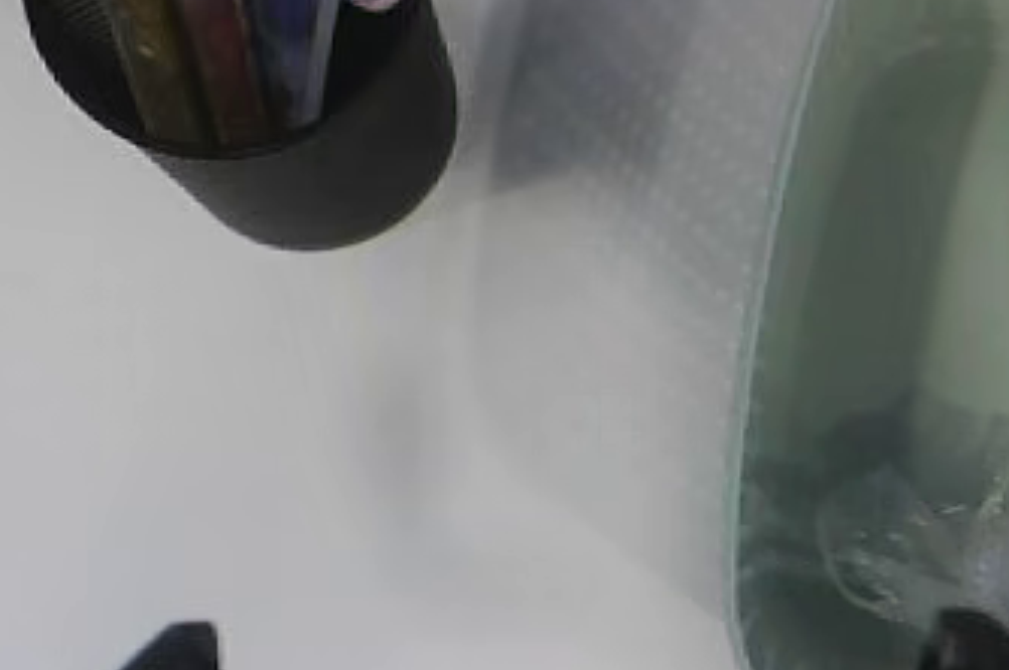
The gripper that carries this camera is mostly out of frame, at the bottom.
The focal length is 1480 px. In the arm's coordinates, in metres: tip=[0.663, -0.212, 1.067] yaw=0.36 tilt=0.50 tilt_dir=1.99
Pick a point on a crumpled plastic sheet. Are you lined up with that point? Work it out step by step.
Crumpled plastic sheet: at (983, 553)
Where the gripper would land: (574, 517)
Offset right in the image ≈ 0.097 m
Offset up in the image ≈ -0.007 m
Image right, in the arm's axes = (cos(yaw), sin(yaw)) = (cos(0.36), sin(0.36)) = (0.936, 0.352)
Image up, in the arm's axes = (-sin(yaw), cos(yaw)) = (-0.352, 0.936)
Move = offset right * image right + offset up * image up = 0.097 * (0.936, 0.352) + (-0.007) * (-0.352, 0.936) = (0.093, 0.028) m
New position = tip + move = (0.663, -0.212) + (0.093, 0.028) = (0.756, -0.184) m
Length of the move = sqrt(0.093^2 + 0.028^2) = 0.097 m
Lined up (within 0.02 m)? 0.097 >= 0.02, so no
